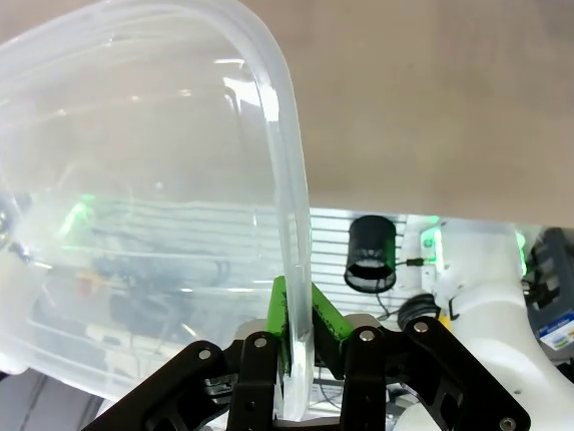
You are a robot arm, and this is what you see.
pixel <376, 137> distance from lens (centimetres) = 32.3
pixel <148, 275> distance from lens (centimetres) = 24.8
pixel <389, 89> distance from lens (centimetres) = 28.9
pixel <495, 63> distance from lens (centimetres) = 24.8
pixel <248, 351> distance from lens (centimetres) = 10.4
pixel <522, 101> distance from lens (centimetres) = 26.3
